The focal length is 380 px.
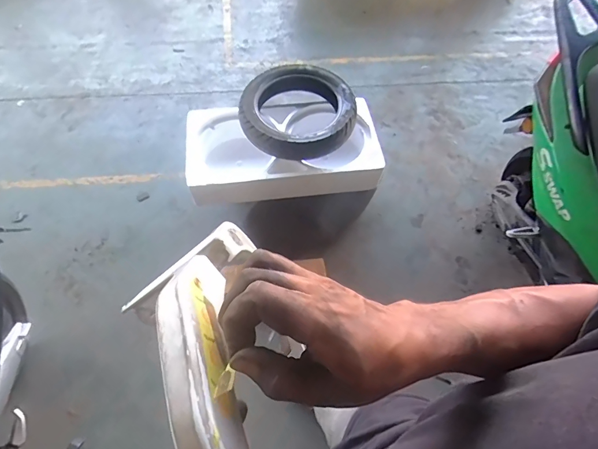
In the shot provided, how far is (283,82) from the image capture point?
148.0 centimetres

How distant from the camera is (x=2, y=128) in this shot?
72.00 inches

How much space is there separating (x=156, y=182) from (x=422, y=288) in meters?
1.261

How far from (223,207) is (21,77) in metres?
1.618

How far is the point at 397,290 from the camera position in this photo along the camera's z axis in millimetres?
1537

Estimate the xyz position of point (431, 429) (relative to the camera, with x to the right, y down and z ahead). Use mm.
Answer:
(110, 171, 320)

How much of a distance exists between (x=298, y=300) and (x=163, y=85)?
7.229 feet

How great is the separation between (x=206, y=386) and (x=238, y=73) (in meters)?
2.226

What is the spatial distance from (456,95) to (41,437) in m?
2.308

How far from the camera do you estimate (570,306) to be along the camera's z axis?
0.312m

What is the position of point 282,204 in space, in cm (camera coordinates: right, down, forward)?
(-6.5, -7.8, 143.9)

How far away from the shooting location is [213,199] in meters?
1.376

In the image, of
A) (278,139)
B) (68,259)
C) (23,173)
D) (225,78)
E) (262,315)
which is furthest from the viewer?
(225,78)

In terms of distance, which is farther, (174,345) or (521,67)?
(521,67)

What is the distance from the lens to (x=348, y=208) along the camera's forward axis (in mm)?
1552

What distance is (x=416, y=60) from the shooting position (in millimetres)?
2120

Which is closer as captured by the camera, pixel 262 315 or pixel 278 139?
pixel 262 315

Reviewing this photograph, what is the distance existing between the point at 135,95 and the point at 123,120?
185 mm

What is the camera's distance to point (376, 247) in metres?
1.602

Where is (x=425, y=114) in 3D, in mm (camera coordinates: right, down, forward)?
(661, -575, 1982)

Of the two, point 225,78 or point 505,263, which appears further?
point 225,78

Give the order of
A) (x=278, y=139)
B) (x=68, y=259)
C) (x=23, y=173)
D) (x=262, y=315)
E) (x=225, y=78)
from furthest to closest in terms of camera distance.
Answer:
1. (x=225, y=78)
2. (x=23, y=173)
3. (x=68, y=259)
4. (x=278, y=139)
5. (x=262, y=315)

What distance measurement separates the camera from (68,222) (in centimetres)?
149.2
